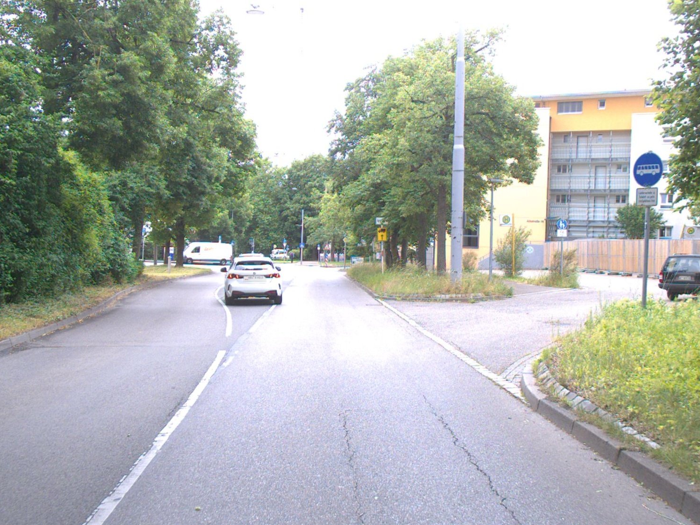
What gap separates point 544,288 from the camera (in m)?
30.8

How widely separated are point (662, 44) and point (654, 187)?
251 inches

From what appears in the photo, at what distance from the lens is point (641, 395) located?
6914 mm

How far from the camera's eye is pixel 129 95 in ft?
60.2

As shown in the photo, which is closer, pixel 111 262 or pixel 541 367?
pixel 541 367

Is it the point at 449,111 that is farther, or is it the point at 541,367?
the point at 449,111

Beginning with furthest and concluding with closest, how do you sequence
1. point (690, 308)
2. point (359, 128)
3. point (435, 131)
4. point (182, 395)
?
point (359, 128) → point (435, 131) → point (690, 308) → point (182, 395)

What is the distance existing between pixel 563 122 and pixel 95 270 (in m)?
55.5

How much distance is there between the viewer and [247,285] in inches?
911

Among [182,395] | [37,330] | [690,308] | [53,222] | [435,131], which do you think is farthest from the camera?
[435,131]

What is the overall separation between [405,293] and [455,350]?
46.0ft

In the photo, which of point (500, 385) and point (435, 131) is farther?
point (435, 131)

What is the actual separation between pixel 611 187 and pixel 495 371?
63122 millimetres

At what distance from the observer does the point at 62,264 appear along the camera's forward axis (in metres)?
20.4

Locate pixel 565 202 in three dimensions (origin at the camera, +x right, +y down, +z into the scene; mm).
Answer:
(20507, -5440, 72730)

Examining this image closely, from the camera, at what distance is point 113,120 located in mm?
17406

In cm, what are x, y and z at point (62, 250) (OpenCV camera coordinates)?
(-777, -32, 2041)

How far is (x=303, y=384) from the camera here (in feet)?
30.2

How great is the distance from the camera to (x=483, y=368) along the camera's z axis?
34.8ft

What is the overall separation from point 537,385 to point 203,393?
3.75 m

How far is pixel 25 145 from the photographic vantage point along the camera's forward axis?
15.3 m

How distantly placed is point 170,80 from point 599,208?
184 feet

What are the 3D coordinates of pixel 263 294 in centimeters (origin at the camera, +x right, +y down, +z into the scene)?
(-266, 92, 2334)
